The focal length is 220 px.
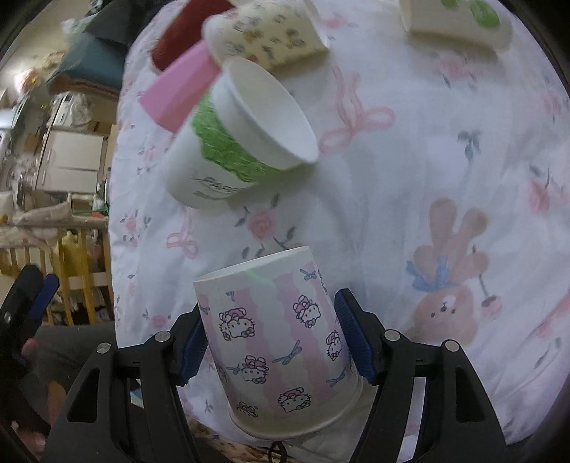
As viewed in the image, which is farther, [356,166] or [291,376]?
[356,166]

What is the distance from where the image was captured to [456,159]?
83 millimetres

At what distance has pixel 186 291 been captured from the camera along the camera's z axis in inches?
7.08

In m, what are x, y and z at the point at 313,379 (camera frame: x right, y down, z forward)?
(0.014, 0.052, 0.068)

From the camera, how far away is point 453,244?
85mm

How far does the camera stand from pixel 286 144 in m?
0.09

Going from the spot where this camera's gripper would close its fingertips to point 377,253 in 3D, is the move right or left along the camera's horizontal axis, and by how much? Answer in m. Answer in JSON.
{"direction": "right", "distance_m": 0.053}

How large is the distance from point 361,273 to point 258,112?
3.72 inches

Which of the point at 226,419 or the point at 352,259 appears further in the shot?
the point at 226,419

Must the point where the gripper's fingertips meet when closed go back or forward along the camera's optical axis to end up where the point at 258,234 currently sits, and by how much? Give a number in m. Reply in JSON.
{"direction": "forward", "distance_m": 0.019}

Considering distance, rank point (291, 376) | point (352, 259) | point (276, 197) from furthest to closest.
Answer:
point (276, 197) > point (352, 259) > point (291, 376)

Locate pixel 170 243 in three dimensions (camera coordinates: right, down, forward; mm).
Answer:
(-100, 6, 193)

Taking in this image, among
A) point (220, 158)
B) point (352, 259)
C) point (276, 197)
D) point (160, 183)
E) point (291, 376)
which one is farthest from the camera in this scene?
point (160, 183)

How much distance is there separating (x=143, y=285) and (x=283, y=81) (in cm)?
24.2

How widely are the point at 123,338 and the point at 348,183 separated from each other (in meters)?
0.31

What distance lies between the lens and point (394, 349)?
0.06 m

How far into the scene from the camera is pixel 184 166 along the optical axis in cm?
10.8

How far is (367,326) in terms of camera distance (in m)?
0.08

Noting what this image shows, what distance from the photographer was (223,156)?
9.4cm

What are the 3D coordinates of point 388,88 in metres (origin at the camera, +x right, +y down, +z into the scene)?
(0.068, -0.091, 0.098)

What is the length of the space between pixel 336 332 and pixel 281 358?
2.7 cm

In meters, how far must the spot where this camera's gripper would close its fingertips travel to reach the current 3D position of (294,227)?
0.04

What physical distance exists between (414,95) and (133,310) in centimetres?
33.1

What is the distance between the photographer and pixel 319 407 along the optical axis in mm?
65

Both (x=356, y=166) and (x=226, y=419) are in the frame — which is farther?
(x=226, y=419)

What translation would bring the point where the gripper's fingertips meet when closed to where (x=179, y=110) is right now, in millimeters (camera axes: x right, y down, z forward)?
(-76, -133, 8)

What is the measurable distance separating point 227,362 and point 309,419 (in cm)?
4.0
